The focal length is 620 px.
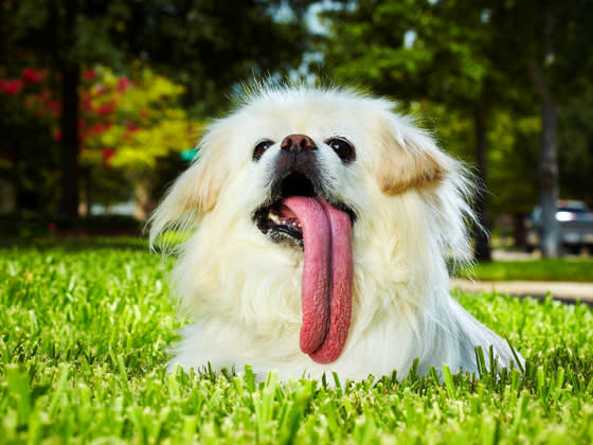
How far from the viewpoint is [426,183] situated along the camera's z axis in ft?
9.38

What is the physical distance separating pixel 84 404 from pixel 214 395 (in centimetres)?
45

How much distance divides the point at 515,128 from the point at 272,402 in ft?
95.3

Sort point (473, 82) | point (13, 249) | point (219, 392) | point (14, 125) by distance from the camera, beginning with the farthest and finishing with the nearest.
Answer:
point (14, 125) > point (473, 82) > point (13, 249) > point (219, 392)

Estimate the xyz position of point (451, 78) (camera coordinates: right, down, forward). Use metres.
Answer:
(3.69, -3.41, 14.60)

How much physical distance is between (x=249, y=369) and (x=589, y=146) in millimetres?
37564

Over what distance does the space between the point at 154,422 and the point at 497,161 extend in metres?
36.2

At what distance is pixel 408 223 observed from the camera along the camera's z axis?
2784 millimetres

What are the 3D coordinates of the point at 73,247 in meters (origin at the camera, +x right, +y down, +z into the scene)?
(-3.59, 0.40, 9.99)

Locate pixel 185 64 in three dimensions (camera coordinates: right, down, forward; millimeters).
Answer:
(-3173, -4543, 17751)

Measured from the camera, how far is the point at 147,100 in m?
24.8

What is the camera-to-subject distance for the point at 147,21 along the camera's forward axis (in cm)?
1675

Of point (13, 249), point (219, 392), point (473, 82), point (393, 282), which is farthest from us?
point (473, 82)

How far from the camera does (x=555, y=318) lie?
493cm

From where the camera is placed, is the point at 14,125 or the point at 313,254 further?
the point at 14,125

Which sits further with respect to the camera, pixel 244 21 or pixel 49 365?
pixel 244 21

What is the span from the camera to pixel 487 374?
2.61 metres

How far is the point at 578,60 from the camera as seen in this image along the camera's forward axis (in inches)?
532

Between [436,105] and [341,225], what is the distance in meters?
15.4

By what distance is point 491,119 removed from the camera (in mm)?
20349

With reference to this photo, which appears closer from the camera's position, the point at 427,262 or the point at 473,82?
the point at 427,262

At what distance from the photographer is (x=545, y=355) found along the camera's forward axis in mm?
3404

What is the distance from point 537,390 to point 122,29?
55.4 feet
